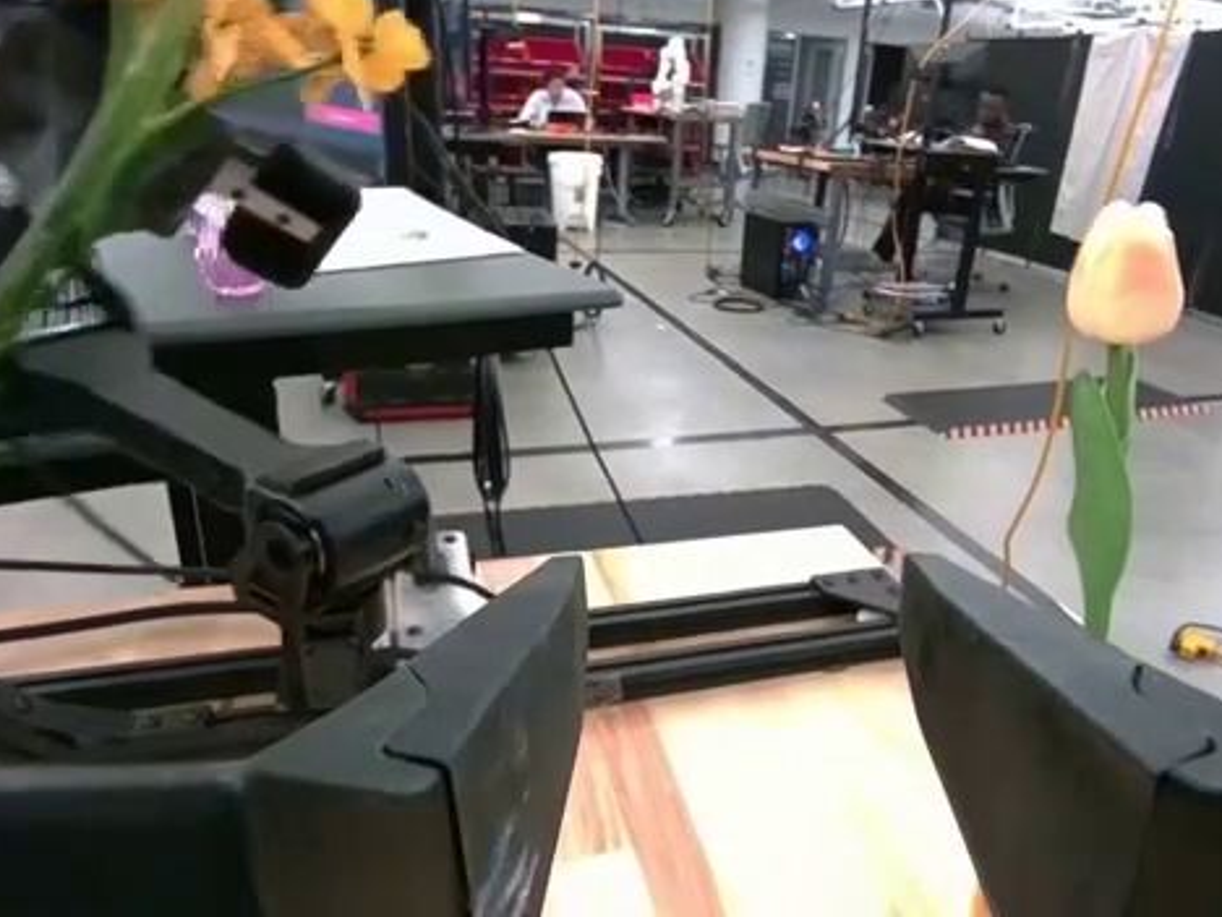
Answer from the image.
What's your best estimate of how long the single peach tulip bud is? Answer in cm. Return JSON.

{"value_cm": 4.4}

